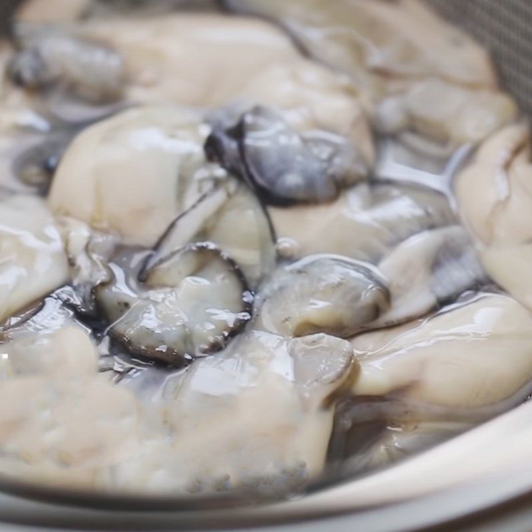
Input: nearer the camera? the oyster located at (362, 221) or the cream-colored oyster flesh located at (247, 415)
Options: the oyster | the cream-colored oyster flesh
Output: the cream-colored oyster flesh
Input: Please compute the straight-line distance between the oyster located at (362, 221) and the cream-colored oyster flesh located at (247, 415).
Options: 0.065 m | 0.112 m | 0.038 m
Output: 0.065 m
